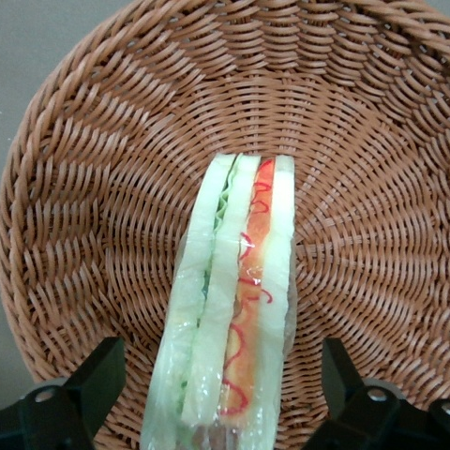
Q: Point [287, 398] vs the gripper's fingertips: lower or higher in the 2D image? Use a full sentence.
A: Point [287, 398] is lower in the 2D image.
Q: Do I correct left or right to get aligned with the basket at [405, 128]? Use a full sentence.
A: Relative to the gripper, the basket at [405, 128] is on the right.
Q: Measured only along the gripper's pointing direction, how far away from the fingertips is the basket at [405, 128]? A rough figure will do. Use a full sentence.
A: Looking down the gripper's axis, the fingertips are behind the basket at [405, 128] by 7 centimeters.
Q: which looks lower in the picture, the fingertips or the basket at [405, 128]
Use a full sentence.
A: In the picture, the fingertips appear lower than the basket at [405, 128].
